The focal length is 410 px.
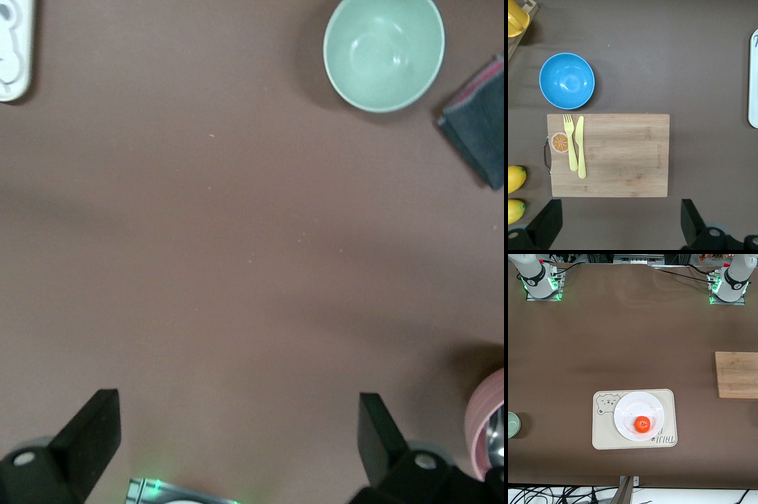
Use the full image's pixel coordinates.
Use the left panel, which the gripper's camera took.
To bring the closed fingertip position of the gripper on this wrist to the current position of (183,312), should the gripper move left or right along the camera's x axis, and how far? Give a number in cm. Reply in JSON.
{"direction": "left", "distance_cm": 9.0}

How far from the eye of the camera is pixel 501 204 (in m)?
0.486

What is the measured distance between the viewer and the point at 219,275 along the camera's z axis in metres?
0.540

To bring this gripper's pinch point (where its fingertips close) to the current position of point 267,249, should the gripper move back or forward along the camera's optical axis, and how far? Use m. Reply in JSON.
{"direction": "forward", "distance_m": 0.361}

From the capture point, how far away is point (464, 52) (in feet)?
1.441

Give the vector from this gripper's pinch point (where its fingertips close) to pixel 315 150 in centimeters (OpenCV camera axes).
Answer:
(8.0, -18.2, 32.0)

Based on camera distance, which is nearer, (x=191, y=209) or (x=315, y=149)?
(x=315, y=149)

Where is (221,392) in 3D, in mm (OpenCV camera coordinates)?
(-45, 207, 596)

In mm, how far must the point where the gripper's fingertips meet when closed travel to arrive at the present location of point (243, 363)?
427

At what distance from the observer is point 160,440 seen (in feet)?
2.069

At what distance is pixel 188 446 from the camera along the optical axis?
63.0cm

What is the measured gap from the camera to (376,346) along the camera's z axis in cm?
55.5

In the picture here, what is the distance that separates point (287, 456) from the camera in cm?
62.2

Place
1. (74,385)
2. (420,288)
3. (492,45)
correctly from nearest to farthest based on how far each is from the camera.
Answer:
(492,45)
(420,288)
(74,385)

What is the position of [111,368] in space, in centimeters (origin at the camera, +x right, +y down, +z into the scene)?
(-20.3, 16.9, 59.6)

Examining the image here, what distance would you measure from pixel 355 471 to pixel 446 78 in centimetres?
57.1

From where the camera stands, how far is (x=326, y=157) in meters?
0.485

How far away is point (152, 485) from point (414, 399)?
437 mm

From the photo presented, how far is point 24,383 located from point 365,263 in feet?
1.732

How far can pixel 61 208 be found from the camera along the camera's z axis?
0.528 meters

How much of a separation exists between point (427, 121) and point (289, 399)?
0.418 metres

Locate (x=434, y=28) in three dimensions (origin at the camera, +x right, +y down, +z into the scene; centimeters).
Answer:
(18.2, -22.3, 39.6)

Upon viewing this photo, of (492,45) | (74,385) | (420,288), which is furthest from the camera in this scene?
(74,385)

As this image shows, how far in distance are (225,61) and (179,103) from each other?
0.235ft

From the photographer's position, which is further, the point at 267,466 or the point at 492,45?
the point at 267,466

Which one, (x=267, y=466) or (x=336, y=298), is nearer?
(x=336, y=298)

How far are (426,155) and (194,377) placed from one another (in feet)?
1.416
